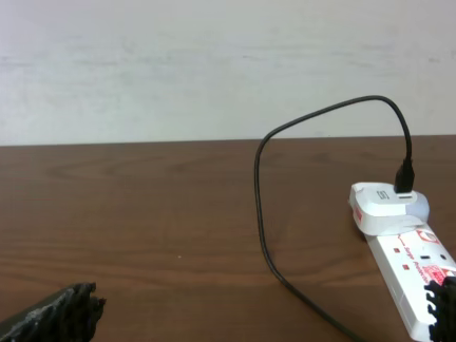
Measured left/right from the fingertips, the black plug sits 14.5 cm to the right.
The forward offset of the black plug from the gripper's fingertips along the tool axis is 24.1 cm.
